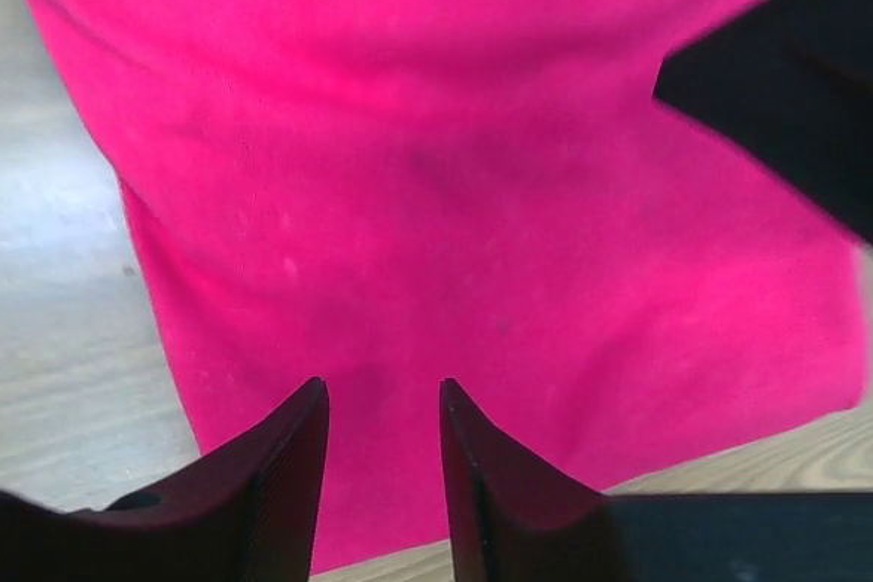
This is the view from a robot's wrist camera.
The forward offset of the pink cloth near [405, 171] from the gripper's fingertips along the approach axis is 0.074 m.
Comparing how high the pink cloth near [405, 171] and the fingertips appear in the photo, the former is higher.
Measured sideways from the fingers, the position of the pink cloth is 0.006 m right.
